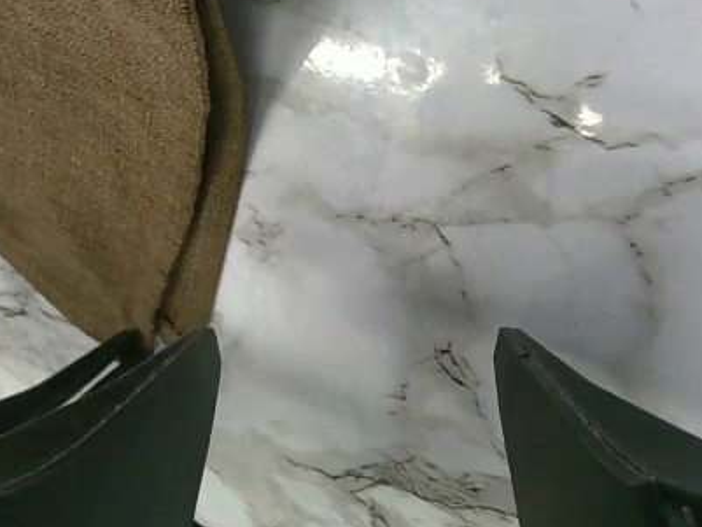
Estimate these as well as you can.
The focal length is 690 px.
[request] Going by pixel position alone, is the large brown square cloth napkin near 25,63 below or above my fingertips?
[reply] Above
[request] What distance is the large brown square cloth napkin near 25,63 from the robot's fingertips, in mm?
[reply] Approx. 113 mm
